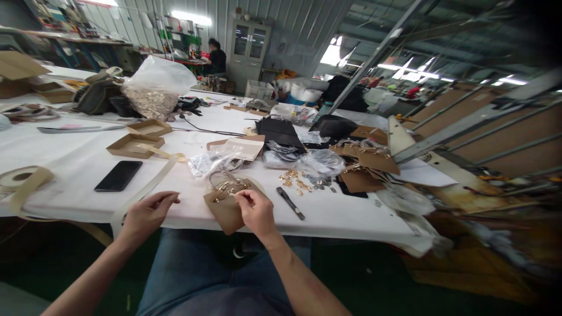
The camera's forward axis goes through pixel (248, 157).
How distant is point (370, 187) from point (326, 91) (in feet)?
12.611

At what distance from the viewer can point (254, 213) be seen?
323mm

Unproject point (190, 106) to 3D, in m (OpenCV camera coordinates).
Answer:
(-0.454, -0.530, 1.071)

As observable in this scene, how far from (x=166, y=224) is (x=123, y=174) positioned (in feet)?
0.968

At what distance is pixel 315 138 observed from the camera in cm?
91.1

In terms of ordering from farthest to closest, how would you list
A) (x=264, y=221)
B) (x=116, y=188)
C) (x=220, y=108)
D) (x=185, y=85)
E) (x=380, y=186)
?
(x=220, y=108) > (x=185, y=85) > (x=380, y=186) > (x=116, y=188) > (x=264, y=221)

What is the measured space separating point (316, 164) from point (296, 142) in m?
0.217

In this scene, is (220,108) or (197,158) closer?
(197,158)

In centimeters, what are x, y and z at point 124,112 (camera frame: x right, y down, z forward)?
(-70.8, -34.3, 77.7)

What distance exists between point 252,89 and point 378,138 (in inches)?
95.04

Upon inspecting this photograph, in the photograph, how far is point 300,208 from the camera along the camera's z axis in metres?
0.498

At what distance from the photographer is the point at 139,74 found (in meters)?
0.741

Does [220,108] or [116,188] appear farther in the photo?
[220,108]

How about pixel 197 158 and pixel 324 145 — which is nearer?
pixel 197 158

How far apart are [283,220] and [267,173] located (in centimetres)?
24.2

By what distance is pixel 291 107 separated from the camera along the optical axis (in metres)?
1.140

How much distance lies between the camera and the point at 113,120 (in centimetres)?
77.4

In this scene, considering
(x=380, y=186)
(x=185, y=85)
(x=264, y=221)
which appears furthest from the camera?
(x=185, y=85)

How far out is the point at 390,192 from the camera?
631 mm

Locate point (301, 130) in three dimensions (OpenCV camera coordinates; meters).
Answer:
(0.415, -0.271, 1.047)

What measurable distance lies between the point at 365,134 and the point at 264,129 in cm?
97.3

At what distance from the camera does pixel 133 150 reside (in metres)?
0.571

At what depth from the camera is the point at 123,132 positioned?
2.243ft
